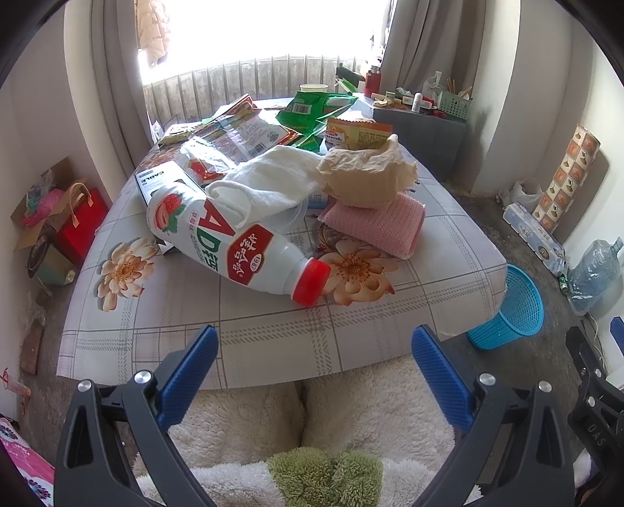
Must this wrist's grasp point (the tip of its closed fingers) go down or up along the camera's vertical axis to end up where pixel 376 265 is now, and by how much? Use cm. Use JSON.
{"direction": "up", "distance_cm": 3.3}

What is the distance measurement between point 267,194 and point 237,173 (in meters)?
0.047

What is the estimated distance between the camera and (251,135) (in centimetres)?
38.6

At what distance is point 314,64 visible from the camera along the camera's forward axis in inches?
65.79

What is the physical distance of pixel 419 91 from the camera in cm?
100.8

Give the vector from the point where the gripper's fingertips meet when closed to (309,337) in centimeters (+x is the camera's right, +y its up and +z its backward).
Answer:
(-0.2, -2.8, -6.6)

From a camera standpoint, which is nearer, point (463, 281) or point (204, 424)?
point (204, 424)

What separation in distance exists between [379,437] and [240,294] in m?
0.183

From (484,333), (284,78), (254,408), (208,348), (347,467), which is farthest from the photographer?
(284,78)

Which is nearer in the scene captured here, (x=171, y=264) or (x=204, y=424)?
(x=204, y=424)

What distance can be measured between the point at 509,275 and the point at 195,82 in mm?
2768

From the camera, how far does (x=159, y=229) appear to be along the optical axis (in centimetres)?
20.5

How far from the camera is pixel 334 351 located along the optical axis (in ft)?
0.635

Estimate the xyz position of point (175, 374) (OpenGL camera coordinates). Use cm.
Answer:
(-5.0, -4.1, -7.0)

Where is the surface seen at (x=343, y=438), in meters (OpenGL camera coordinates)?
(0.028, -0.158, -0.173)

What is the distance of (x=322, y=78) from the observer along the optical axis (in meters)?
1.797

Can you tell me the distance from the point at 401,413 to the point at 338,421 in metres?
0.059

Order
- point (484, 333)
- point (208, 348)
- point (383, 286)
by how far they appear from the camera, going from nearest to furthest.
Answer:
point (208, 348)
point (383, 286)
point (484, 333)

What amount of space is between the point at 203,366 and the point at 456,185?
1.552m

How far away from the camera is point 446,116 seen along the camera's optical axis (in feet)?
3.050

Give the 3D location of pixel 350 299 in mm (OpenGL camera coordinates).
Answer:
(36, -33, -218)

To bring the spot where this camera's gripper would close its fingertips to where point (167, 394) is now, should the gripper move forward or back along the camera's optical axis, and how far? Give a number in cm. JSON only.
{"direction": "back", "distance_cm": 7.0}

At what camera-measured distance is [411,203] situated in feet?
0.848

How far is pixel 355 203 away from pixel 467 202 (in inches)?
48.18

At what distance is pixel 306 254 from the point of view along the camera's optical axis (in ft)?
0.825

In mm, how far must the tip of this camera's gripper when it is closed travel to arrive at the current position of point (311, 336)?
72

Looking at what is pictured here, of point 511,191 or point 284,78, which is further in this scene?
point 284,78
